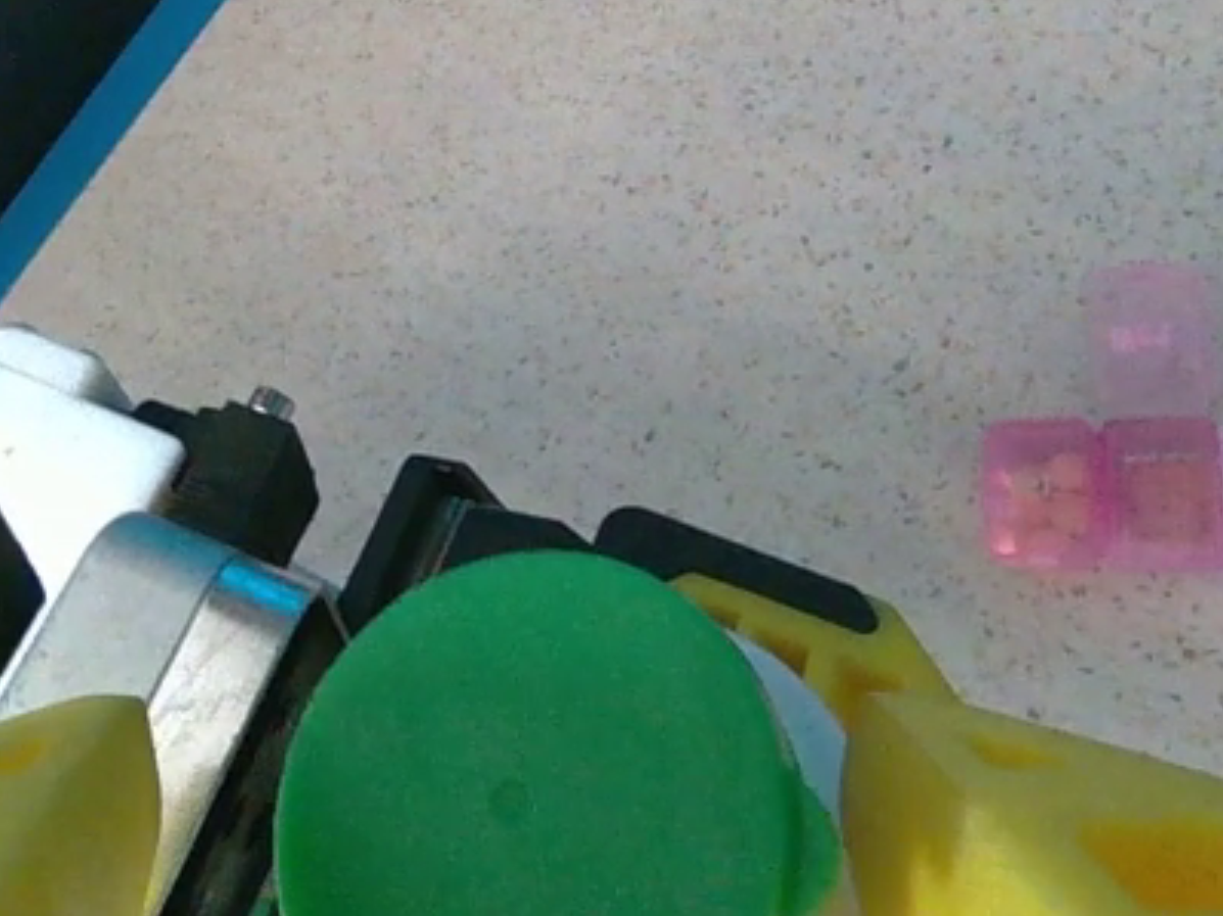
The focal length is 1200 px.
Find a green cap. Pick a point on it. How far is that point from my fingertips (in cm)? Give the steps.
Where the fingertips would meet: pixel (497, 755), depth ≈ 9.3 cm
Green cap: pixel (553, 825), depth ≈ 7.4 cm
Forward = object depth − fingertip depth = 7.4 − 9.3 = -1.9 cm
Right of the fingertips ≈ 0.3 cm
Down from the fingertips ≈ -0.3 cm
Straight-line distance = √(forward² + right² + down²) = √((-1.9)² + 0.3² + (-0.3)²) = 1.9 cm
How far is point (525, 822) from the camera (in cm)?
7.4
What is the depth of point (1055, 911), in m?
0.061
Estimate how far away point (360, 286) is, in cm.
51.8
